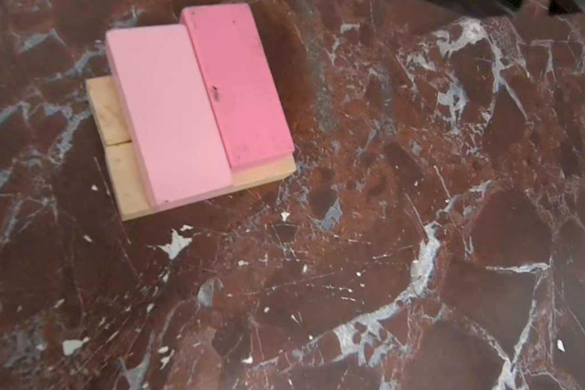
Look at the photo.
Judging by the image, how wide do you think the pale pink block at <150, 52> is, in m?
0.030 m
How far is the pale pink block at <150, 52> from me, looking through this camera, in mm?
136 mm
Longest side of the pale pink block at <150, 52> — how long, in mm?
61 mm
